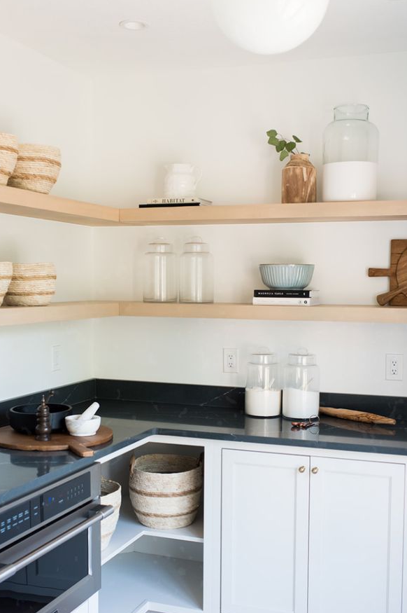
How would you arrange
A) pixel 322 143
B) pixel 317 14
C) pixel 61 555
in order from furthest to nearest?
1. pixel 322 143
2. pixel 61 555
3. pixel 317 14

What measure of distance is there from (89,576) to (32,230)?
1.45 meters

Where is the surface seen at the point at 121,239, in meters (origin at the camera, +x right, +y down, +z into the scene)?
(-0.41, -0.33, 3.47)

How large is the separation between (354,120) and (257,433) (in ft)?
4.45

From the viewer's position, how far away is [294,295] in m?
2.93

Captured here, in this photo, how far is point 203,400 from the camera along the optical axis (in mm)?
3308

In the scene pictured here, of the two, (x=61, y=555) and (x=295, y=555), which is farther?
(x=295, y=555)

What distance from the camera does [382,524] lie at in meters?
2.55

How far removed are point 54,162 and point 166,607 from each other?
185 centimetres

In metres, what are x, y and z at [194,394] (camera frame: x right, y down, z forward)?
(-0.04, 0.42, 3.32)

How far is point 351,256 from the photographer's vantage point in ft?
10.1

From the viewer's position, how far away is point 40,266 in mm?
2615

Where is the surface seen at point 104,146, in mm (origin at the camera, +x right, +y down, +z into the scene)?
(-489, -788, 3484)

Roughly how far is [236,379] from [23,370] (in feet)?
3.17

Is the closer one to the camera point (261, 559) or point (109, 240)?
point (261, 559)

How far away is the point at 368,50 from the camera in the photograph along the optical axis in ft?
9.82

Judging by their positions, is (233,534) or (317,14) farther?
(233,534)

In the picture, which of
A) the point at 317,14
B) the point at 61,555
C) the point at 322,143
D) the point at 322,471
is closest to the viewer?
the point at 317,14

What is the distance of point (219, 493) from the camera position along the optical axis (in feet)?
9.05

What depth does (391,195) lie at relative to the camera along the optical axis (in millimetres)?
3025

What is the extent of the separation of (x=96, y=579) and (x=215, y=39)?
211 centimetres

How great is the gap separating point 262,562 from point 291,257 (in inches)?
51.5

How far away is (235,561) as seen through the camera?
9.04ft
